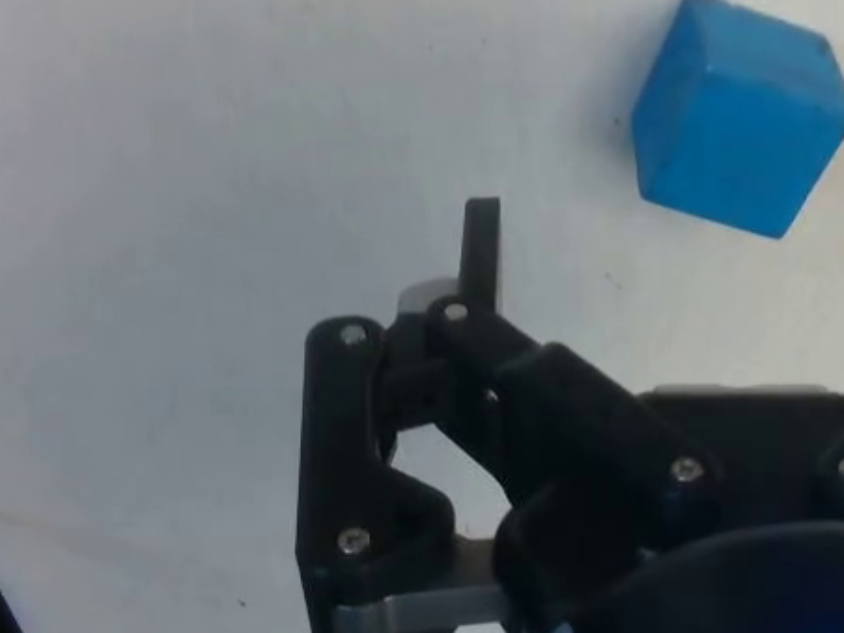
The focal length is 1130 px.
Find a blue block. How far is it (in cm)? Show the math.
Position in the image: (745, 109)
Edges: (708, 216), (777, 19)
Size in the image = √((777 − 708)² + (216 − 19)²) = 209 px
Physical size ≈ 6.7 cm
Depth = focal length × physical size / size in the image = 1130 × 6.7 / 209 = 36.2 cm
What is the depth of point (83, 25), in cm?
36.6
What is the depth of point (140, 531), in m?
0.543
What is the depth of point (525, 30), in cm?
36.9
